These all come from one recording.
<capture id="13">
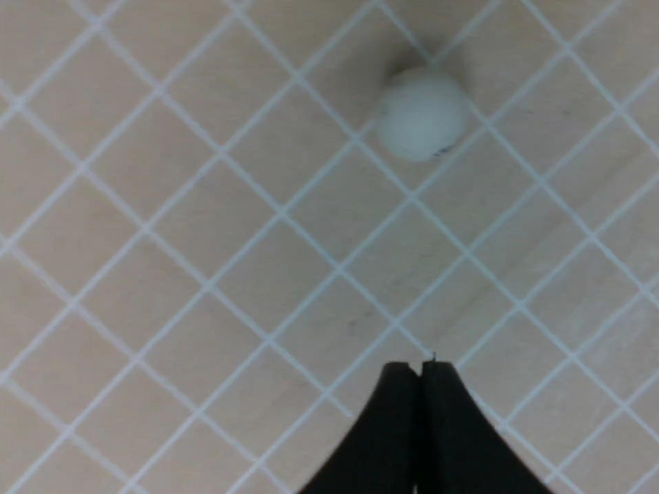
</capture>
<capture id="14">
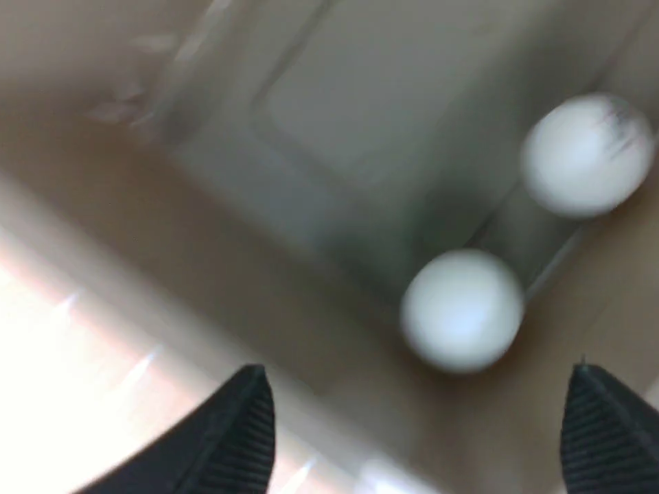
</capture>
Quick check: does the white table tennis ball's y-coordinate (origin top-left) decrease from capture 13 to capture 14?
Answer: No
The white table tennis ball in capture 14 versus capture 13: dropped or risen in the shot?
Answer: Dropped
